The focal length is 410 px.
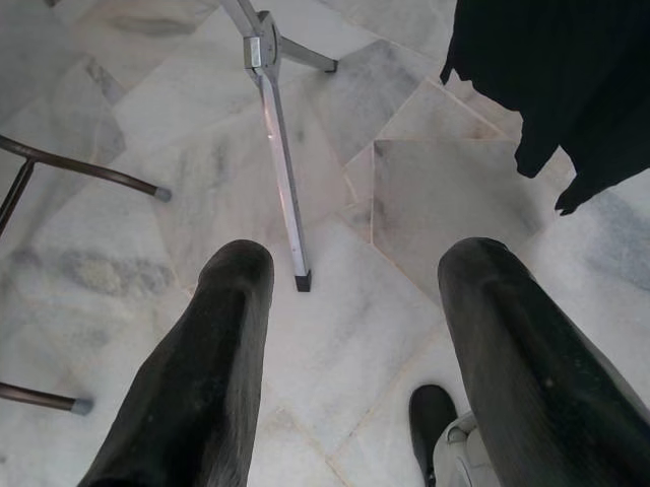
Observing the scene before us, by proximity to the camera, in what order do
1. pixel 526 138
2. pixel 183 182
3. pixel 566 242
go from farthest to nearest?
pixel 183 182, pixel 566 242, pixel 526 138

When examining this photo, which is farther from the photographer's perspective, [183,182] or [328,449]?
[183,182]

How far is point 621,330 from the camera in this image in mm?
593

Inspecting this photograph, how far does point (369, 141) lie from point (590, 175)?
380 mm

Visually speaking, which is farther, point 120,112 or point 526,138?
point 120,112

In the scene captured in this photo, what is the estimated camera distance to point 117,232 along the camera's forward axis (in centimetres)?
78.8

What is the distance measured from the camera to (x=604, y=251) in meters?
0.629

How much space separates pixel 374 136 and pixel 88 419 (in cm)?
70.1

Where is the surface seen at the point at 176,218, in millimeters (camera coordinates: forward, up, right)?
(772, 53, -288)

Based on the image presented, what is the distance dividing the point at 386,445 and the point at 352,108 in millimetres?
586

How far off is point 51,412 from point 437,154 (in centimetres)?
81.1

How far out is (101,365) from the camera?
2.343 feet

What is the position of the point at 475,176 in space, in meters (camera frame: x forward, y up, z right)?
(0.695, 0.120, 0.250)

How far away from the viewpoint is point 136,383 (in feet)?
0.230

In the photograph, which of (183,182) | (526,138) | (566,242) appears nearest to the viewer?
(526,138)

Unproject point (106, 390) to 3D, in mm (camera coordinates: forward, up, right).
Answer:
(699, -248, -383)

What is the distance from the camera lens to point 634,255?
619 millimetres

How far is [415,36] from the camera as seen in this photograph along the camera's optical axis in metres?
0.802

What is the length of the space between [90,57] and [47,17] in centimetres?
20.9

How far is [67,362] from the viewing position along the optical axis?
0.728m

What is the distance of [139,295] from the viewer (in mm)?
740

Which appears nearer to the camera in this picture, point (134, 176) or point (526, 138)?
point (526, 138)

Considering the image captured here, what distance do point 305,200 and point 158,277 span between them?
30.1cm
